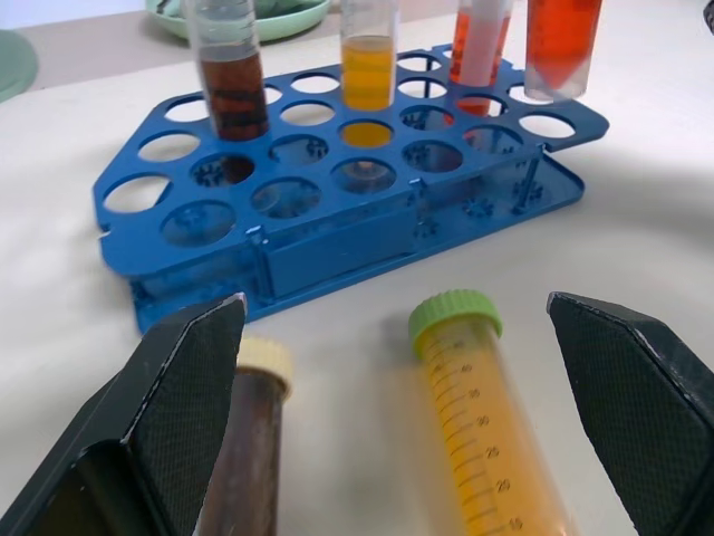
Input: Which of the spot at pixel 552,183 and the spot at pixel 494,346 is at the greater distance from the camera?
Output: The spot at pixel 552,183.
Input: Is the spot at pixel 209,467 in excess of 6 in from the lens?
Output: No.
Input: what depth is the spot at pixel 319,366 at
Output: 6.8 in.
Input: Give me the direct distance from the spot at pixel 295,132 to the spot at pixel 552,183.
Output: 5.9 in.
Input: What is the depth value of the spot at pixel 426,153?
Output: 8.4 in.
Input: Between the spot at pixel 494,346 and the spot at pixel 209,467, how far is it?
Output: 4.2 in.
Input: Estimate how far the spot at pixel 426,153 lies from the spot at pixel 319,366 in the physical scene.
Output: 4.5 in.
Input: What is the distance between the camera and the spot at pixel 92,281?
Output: 7.9 in.
